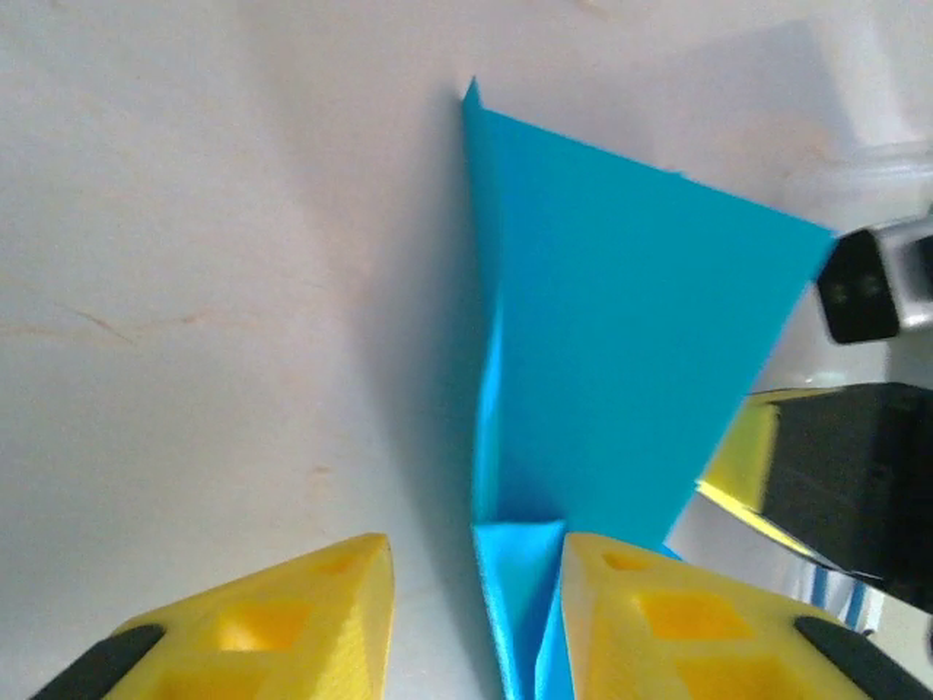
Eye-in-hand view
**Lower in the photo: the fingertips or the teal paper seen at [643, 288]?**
The fingertips.

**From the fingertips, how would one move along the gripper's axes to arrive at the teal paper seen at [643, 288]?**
Right by 1.5 in, up by 1.1 in and forward by 2.2 in.

